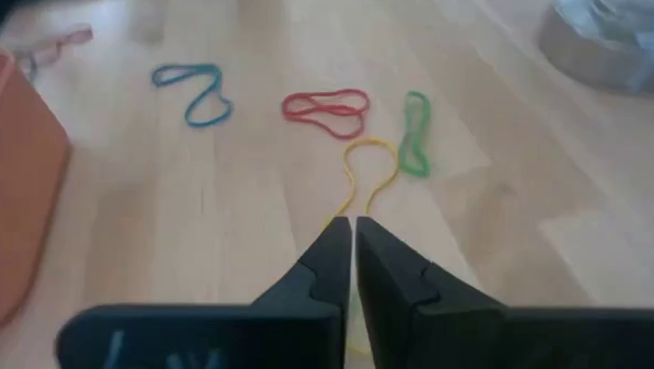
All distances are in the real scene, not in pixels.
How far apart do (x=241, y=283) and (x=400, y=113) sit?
6.74 inches

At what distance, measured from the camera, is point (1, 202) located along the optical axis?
208 millimetres

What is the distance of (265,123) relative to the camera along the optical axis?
29.1 cm

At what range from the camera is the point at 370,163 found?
0.25 m

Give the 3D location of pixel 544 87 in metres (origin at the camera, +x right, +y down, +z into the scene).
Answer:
(0.167, -0.075, 0.277)

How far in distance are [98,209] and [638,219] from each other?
1.141 ft

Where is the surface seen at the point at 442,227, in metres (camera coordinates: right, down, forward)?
(0.069, 0.026, 0.216)

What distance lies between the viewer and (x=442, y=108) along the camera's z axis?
0.28 meters

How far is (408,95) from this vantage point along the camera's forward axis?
0.29 metres

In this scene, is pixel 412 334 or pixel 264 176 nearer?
pixel 412 334

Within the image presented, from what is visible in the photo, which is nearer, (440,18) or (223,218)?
(223,218)

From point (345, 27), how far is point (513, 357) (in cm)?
36.9

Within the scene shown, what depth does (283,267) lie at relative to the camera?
0.698 feet

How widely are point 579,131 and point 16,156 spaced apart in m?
0.38

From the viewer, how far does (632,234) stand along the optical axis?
20.0cm

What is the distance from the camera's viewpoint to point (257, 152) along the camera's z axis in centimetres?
27.2

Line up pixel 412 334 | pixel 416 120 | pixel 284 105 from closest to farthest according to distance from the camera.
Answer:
pixel 412 334
pixel 416 120
pixel 284 105

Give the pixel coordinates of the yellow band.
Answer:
(368, 166)
